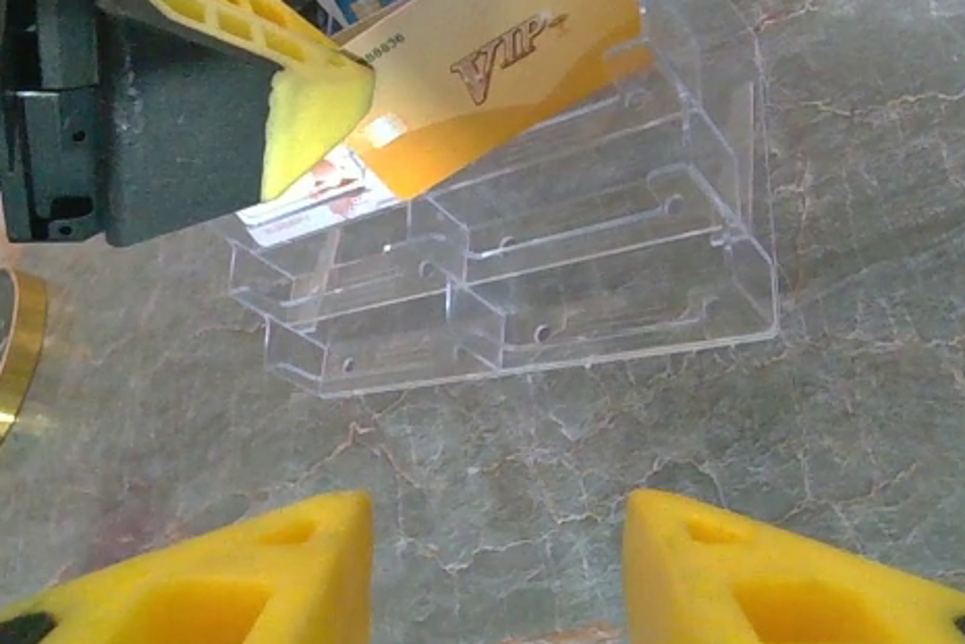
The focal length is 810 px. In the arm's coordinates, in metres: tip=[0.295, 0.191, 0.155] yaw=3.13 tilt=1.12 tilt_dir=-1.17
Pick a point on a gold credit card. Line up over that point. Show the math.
Gold credit card: at (524, 32)
Going straight down, the gripper lands at: (886, 600)
Error right in the image ≈ -0.035 m
Error up in the image ≈ 0.134 m
Image right, in the arm's axes = (cos(yaw), sin(yaw)) = (cos(3.13), sin(3.13)) = (-1.000, 0.012)
Image up, in the arm's axes = (-sin(yaw), cos(yaw)) = (-0.012, -1.000)
Move = error right · image right + error up · image up = -0.035 · (-1.000, 0.012) + 0.134 · (-0.012, -1.000) = (0.033, -0.134) m
Goal = tip + move = (0.295, 0.191) + (0.033, -0.134) = (0.328, 0.057) m
Distance to move = √(0.033² + (-0.134)²) = 0.138 m
Lined up to begin with (within 0.02 m)? 0.138 ≥ 0.02, so no
